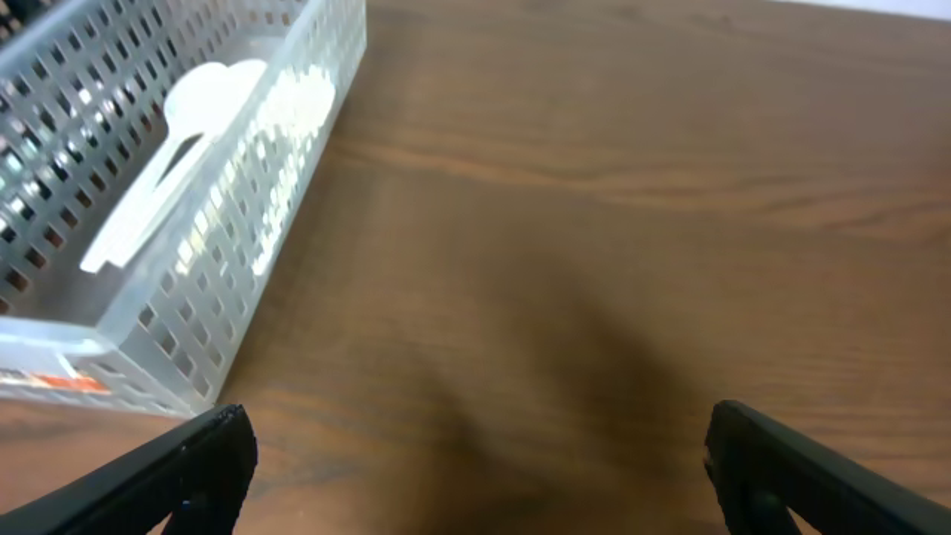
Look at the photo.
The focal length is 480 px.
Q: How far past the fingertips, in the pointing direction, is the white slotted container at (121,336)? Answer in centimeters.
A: Around 4.0 centimeters forward.
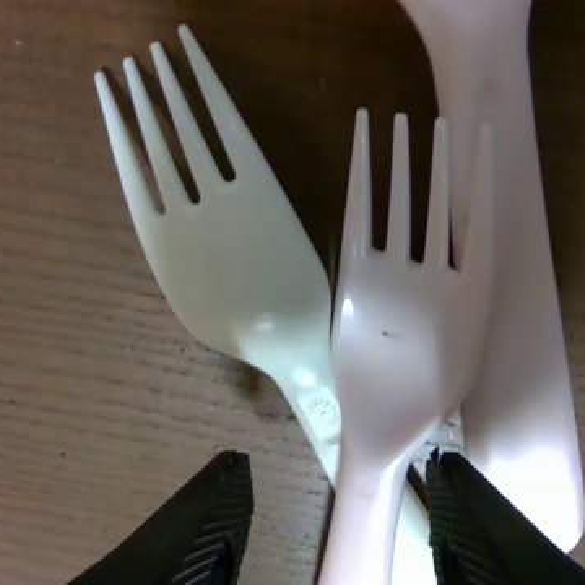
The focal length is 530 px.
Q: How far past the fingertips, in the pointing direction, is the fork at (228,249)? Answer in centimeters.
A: Around 1.4 centimeters forward.
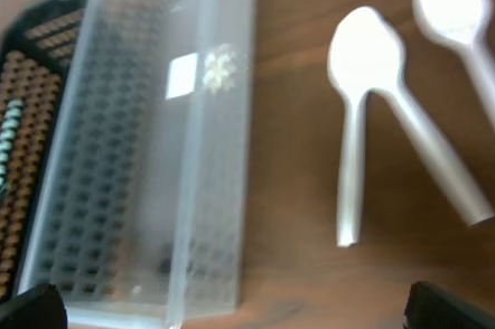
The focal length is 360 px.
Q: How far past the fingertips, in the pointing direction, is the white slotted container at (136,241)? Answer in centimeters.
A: Around 18.6 centimeters forward.
